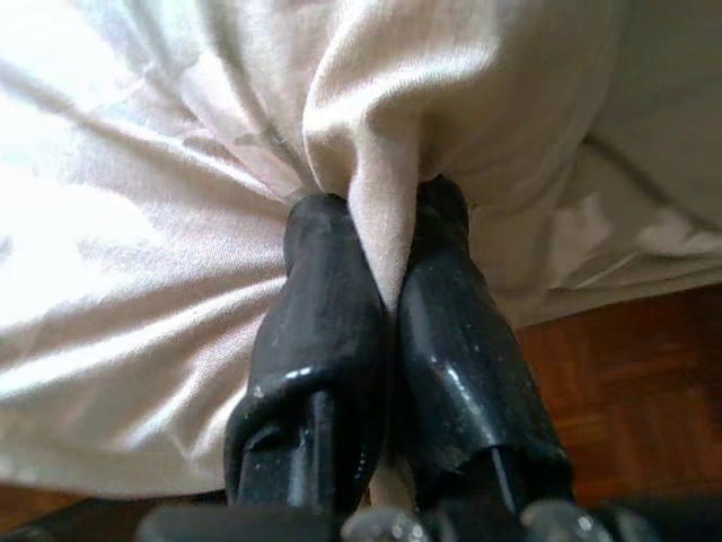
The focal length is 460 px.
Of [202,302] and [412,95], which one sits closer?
[412,95]

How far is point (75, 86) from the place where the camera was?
100 millimetres

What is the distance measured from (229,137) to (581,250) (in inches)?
4.22

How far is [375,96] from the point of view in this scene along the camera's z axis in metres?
0.061

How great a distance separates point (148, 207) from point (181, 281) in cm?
1.8

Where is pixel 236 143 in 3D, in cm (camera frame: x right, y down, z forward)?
(-2.5, -2.3, 8.8)

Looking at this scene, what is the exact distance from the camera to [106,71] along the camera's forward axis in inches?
3.85

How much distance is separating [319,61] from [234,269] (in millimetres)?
47

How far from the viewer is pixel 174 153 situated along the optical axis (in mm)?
95

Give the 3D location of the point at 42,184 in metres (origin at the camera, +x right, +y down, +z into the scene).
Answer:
(-0.074, -0.018, 0.103)

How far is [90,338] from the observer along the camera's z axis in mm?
102

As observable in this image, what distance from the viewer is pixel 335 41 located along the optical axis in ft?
0.209

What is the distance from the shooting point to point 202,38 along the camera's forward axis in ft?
0.269

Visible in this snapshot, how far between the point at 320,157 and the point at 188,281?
45 millimetres

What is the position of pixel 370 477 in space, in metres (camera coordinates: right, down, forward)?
(0.001, 0.030, 0.062)

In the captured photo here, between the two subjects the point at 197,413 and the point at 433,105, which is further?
the point at 197,413

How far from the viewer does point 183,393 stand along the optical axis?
102 millimetres

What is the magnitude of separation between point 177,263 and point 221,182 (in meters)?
0.020

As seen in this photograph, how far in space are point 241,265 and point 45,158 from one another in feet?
0.175

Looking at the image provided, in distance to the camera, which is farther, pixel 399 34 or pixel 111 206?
pixel 111 206

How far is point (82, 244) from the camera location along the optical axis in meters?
0.100
